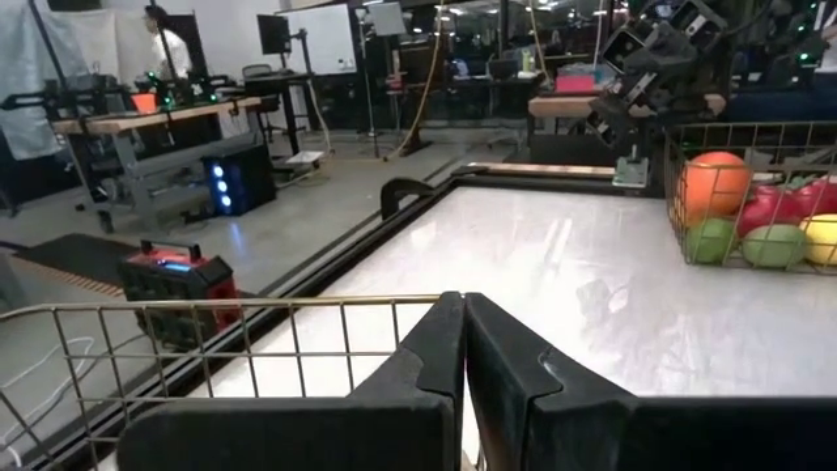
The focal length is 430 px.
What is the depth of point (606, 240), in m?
0.55
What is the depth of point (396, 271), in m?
0.52
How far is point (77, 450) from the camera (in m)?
0.28
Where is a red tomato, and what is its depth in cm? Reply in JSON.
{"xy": [772, 208], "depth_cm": 45.3}
